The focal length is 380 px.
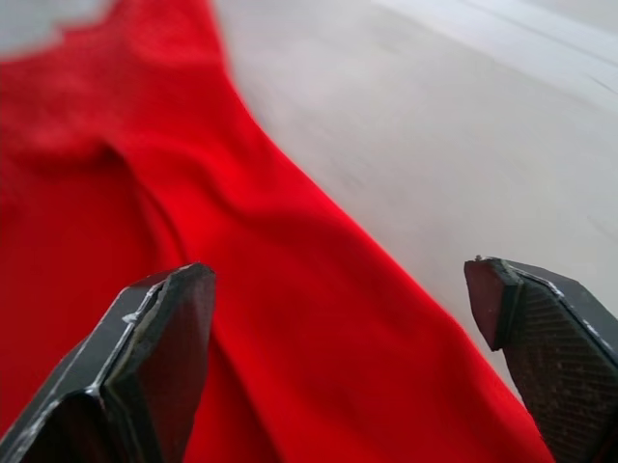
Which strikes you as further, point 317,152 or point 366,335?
point 317,152

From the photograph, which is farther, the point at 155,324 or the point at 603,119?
the point at 603,119

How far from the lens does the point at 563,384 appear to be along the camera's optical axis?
0.07 metres

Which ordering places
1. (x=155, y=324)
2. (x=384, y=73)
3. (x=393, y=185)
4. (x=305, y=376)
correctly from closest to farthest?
(x=155, y=324) < (x=305, y=376) < (x=393, y=185) < (x=384, y=73)

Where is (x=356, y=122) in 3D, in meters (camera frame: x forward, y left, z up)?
(0.168, -0.022, 0.048)

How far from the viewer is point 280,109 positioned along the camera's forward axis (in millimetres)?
179

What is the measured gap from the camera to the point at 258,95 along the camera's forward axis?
0.19 metres

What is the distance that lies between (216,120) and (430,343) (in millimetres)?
131

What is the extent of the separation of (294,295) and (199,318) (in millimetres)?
43

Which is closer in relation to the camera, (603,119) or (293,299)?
(293,299)

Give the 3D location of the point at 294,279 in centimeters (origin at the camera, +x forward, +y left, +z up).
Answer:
(12.4, 0.4, -1.6)

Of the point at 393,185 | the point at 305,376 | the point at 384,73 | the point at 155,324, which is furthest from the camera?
the point at 384,73

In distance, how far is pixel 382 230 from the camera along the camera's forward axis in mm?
135

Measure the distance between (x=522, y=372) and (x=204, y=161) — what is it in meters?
0.13

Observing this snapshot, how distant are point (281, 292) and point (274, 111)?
96 millimetres

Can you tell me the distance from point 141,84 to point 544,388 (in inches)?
8.06

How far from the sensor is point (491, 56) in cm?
18.1

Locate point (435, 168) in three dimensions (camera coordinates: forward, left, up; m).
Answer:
(0.150, -0.051, 0.024)

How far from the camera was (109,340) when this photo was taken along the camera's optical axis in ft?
0.20

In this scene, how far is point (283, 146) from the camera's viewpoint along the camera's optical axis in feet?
0.55

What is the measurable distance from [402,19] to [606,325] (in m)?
0.20

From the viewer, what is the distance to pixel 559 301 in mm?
68

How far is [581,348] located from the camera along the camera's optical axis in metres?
0.06
